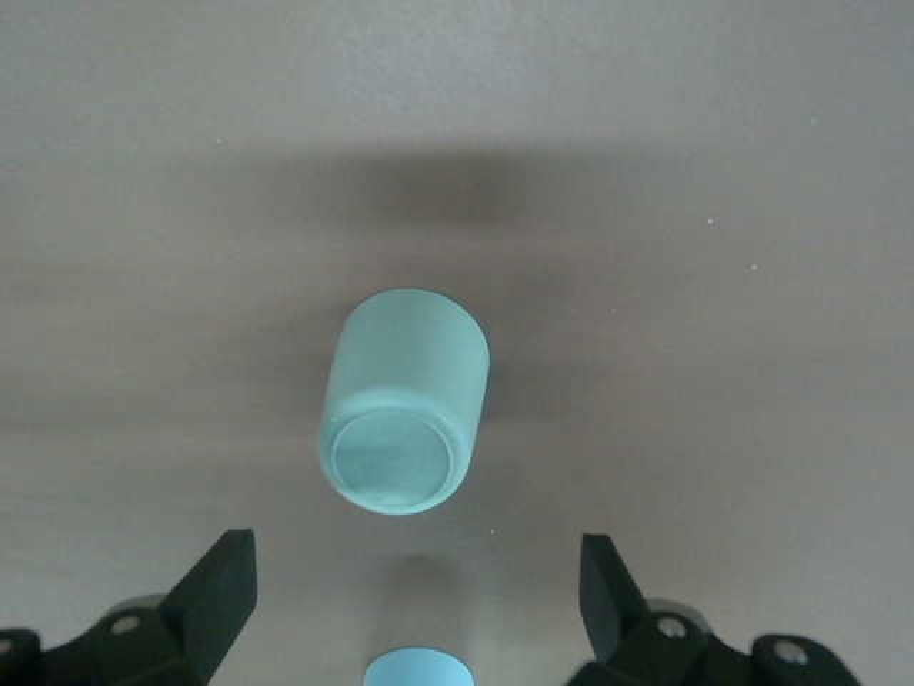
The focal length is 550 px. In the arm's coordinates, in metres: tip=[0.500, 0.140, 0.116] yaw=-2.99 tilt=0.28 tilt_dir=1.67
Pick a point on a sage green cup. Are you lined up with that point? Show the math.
Sage green cup: pixel (403, 418)
Where the gripper would land: (431, 464)
Gap right in the image ≈ -0.009 m
Gap up in the image ≈ 0.020 m
Image right, in the arm's axes = (cos(yaw), sin(yaw)) = (cos(-2.99), sin(-2.99)) = (-0.989, -0.151)
Image up, in the arm's axes = (-sin(yaw), cos(yaw)) = (0.151, -0.989)
Move = gap right × image right + gap up × image up = -0.009 × (-0.989, -0.151) + 0.020 × (0.151, -0.989) = (0.012, -0.018) m
Goal = tip + move = (0.500, 0.140) + (0.012, -0.018) = (0.512, 0.122) m
Length of the move = √(0.012² + (-0.018)²) = 0.022 m
Lined up (within 0.02 m)? 0.022 ≥ 0.02, so no
